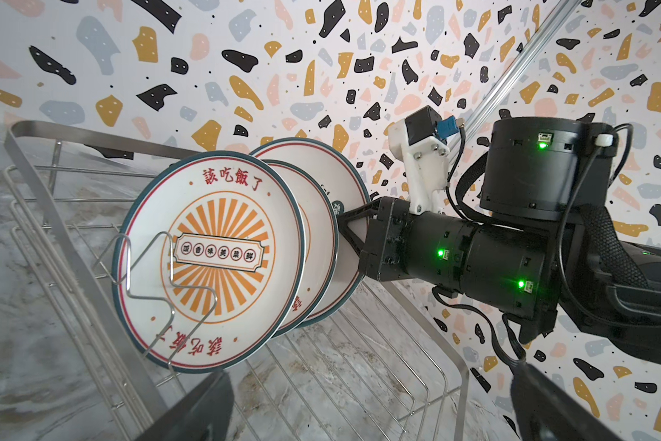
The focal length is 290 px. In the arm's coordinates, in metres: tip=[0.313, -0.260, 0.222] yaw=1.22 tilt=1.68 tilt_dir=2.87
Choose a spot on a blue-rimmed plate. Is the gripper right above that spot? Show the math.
Blue-rimmed plate: pixel (221, 201)
Spot straight below the gripper: below the image
Error right in the image ~ -0.116 m
Error up in the image ~ 0.192 m
Image right, in the arm's axes = (cos(yaw), sin(yaw)) = (cos(1.22), sin(1.22)) = (0.344, 0.939)
Image up, in the arm's axes = (-sin(yaw), cos(yaw)) = (-0.939, 0.344)
Move = error right * image right + error up * image up = -0.116 * (0.344, 0.939) + 0.192 * (-0.939, 0.344) = (-0.220, -0.043) m
Goal = tip + move = (0.313, -0.260) + (-0.220, -0.043) = (0.093, -0.303) m
Distance to move = sqrt((-0.220)**2 + (-0.043)**2) = 0.224 m
Lined up (within 0.02 m)? 0.224 >= 0.02, so no
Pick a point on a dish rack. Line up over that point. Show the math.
Dish rack: pixel (352, 391)
Spot straight below the gripper: below the image
Error right in the image ~ 0.125 m
Error up in the image ~ 0.216 m
Image right, in the arm's axes = (cos(yaw), sin(yaw)) = (cos(1.22), sin(1.22)) = (0.344, 0.939)
Image up, in the arm's axes = (-sin(yaw), cos(yaw)) = (-0.939, 0.344)
Move = error right * image right + error up * image up = 0.125 * (0.344, 0.939) + 0.216 * (-0.939, 0.344) = (-0.160, 0.192) m
Goal = tip + move = (0.313, -0.260) + (-0.160, 0.192) = (0.153, -0.068) m
Distance to move = sqrt((-0.160)**2 + 0.192**2) = 0.250 m
Lined up already (within 0.02 m)? 0.250 >= 0.02, so no
